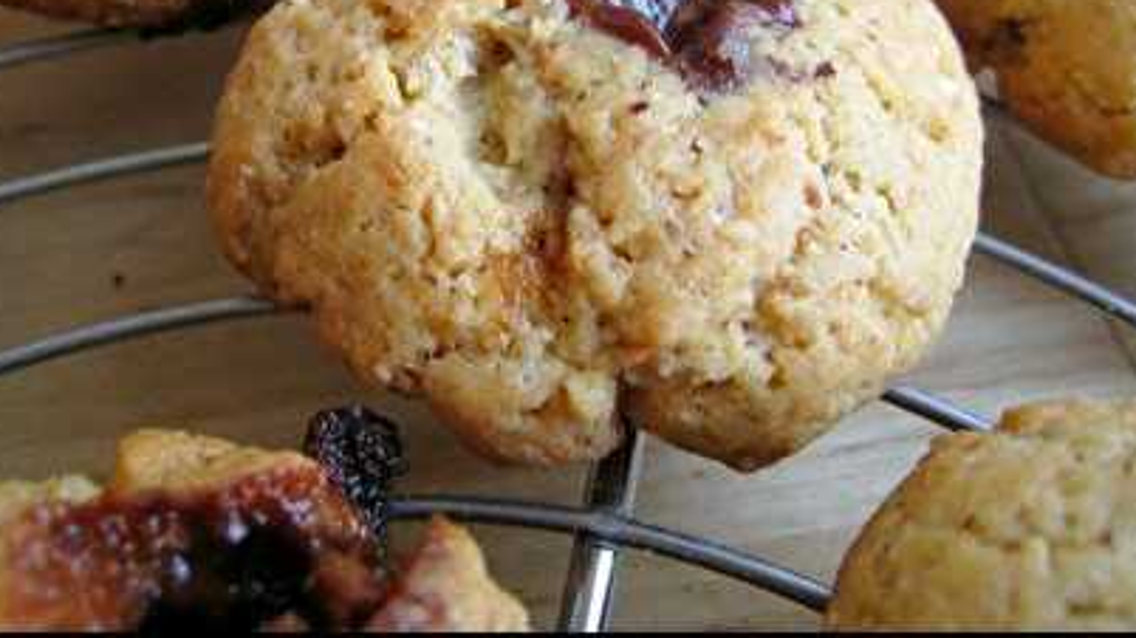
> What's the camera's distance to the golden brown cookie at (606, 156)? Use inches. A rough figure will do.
8
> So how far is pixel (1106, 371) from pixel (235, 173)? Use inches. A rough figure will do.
3
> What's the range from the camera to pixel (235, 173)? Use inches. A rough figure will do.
8
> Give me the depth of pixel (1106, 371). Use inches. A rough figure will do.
9
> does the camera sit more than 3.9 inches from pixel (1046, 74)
yes
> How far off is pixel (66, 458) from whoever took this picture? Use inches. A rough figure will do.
9
